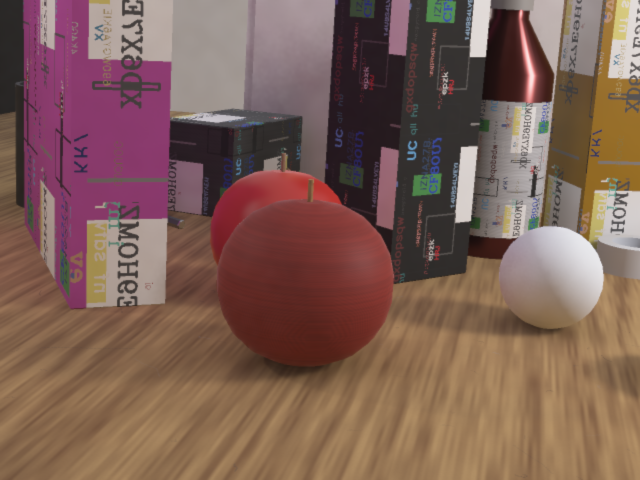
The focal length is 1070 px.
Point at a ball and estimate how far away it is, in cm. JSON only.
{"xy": [551, 277], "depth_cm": 54.8}
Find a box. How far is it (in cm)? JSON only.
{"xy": [226, 153], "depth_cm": 79.4}
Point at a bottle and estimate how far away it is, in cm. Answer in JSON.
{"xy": [510, 132], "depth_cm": 70.9}
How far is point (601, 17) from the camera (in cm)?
71.1
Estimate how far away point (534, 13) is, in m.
0.872
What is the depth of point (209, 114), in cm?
86.5
